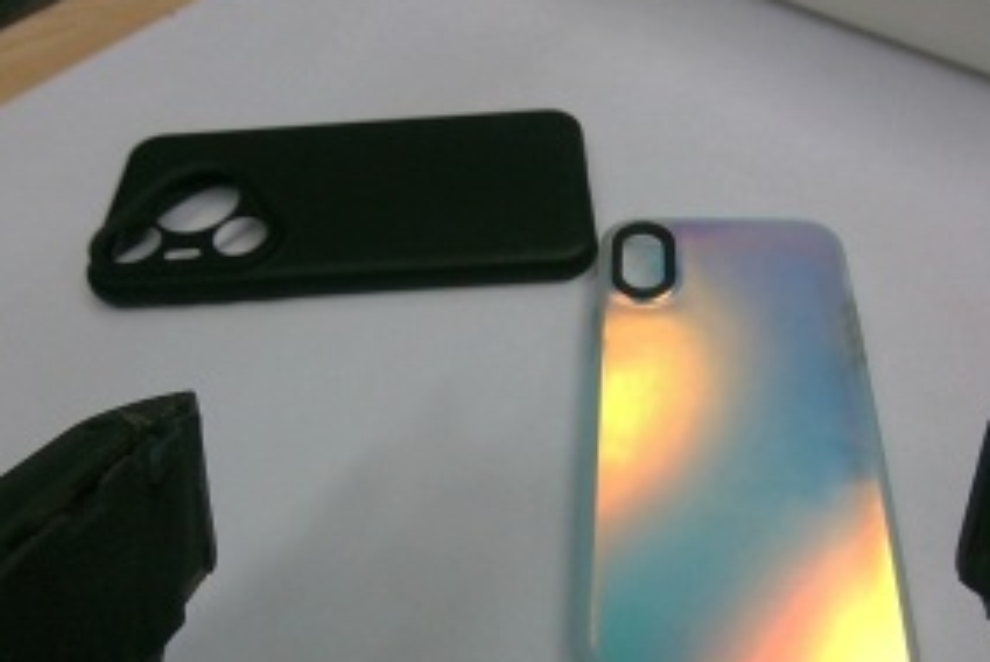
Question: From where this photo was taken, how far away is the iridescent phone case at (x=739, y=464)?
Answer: 0.199 metres

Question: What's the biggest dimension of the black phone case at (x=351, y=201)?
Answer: 0.159 metres

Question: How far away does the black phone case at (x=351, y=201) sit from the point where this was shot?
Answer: 0.252 metres

